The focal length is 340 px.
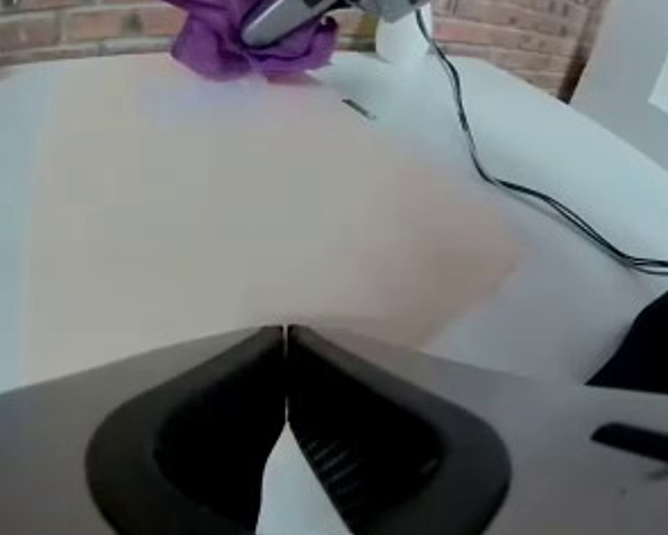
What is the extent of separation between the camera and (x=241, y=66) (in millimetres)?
239

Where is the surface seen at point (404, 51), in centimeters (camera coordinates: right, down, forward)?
(14.5, -39.6, 55.7)

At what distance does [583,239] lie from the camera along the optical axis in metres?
0.307

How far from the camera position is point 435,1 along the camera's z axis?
1.975 feet

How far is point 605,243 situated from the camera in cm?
30.7

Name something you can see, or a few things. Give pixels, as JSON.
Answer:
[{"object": "flat board", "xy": [238, 223]}]

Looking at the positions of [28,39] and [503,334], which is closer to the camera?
[503,334]

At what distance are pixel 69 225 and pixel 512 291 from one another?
31.9cm

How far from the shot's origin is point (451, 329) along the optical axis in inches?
8.45

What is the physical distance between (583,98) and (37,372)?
4.846 ft

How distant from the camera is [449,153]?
37.0cm

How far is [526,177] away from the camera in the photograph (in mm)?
364

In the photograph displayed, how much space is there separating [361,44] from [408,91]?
0.238 meters

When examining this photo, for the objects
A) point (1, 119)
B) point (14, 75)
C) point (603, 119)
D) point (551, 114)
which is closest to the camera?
point (1, 119)

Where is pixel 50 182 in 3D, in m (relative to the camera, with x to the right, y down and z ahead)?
(-0.229, -0.056, 0.219)

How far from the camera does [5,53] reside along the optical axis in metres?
0.332

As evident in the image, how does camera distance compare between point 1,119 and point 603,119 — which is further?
point 603,119

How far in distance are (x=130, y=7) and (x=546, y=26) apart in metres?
1.126
